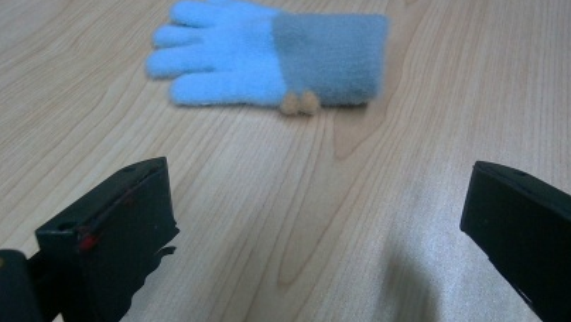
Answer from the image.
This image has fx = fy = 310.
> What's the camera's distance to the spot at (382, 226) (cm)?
Approx. 12.0 cm.
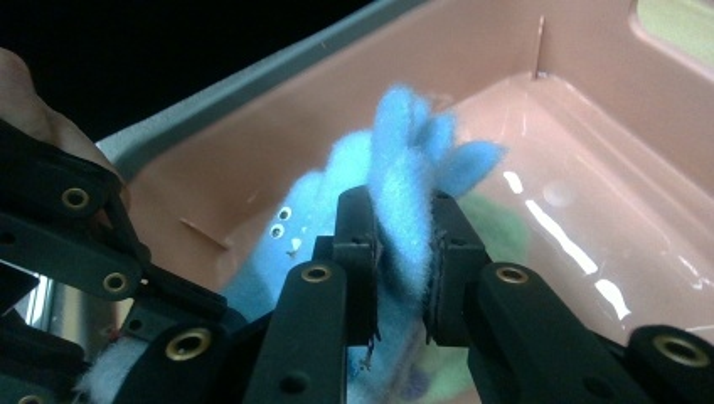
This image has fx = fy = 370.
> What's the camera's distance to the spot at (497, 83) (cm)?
Approx. 23.5 cm.
